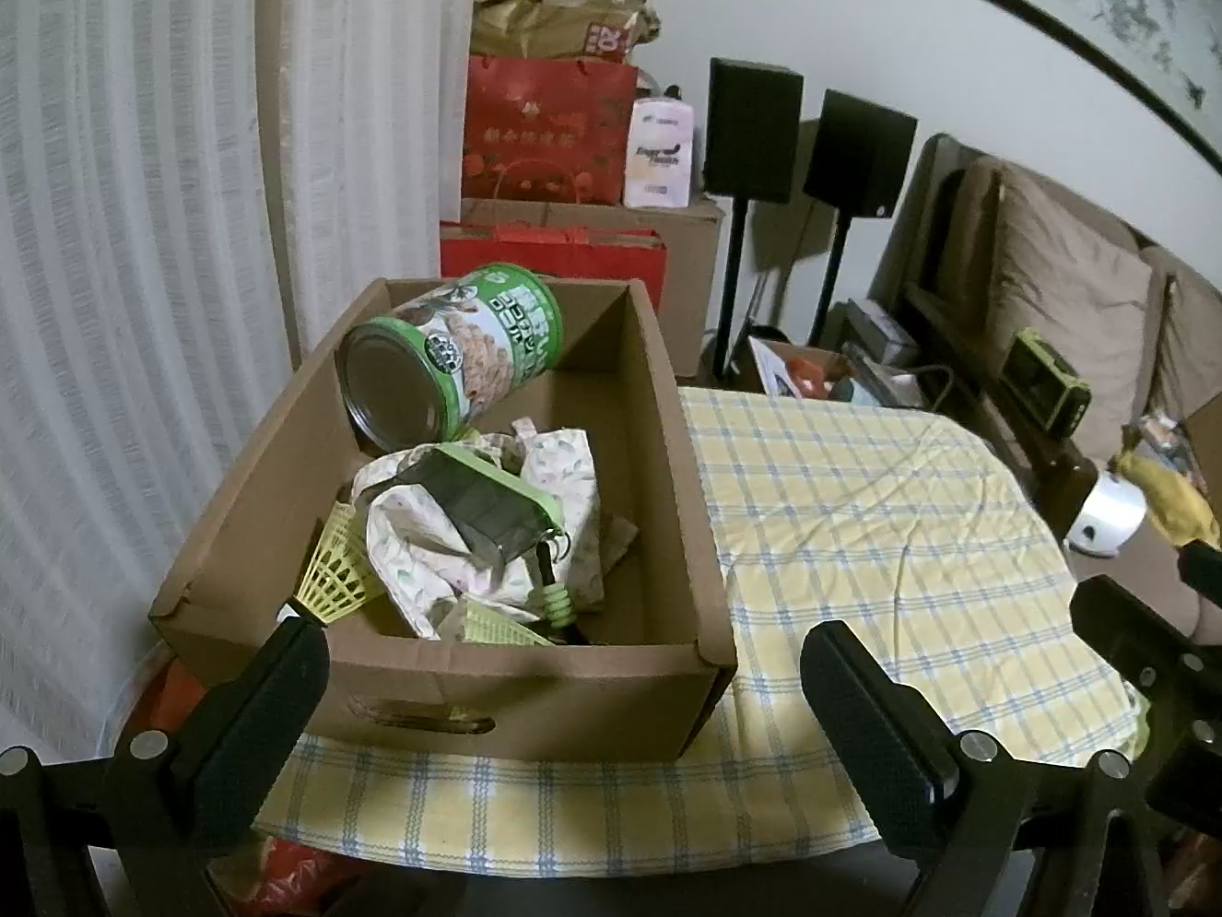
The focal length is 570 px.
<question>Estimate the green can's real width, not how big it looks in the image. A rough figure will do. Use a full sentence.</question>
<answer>The green can is approximately 88 mm in width.</answer>
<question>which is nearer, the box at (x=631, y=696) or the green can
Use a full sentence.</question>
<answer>Of the box at (x=631, y=696) and the green can, the shallower in depth is the box.</answer>
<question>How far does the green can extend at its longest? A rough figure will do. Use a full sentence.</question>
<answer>The physical length of the green can comes to roughly 171 mm.</answer>
